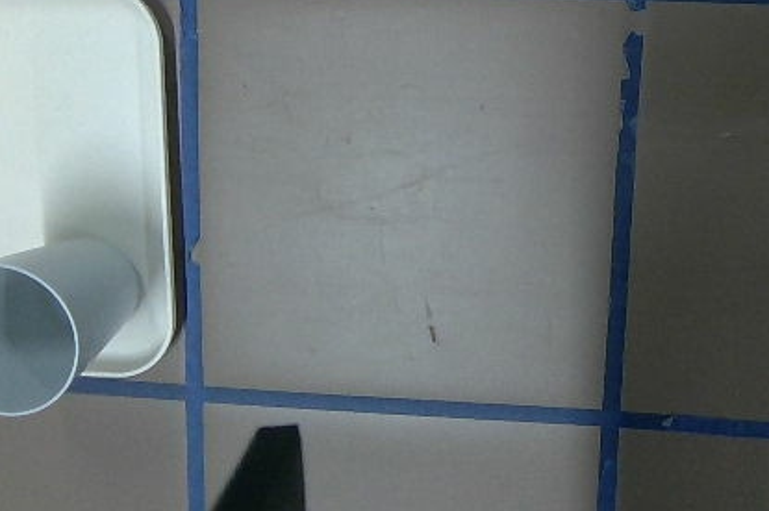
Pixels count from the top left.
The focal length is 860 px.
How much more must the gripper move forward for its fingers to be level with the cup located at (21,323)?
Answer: 11.7 inches
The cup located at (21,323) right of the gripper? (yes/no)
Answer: no
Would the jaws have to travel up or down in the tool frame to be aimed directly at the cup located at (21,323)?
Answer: down
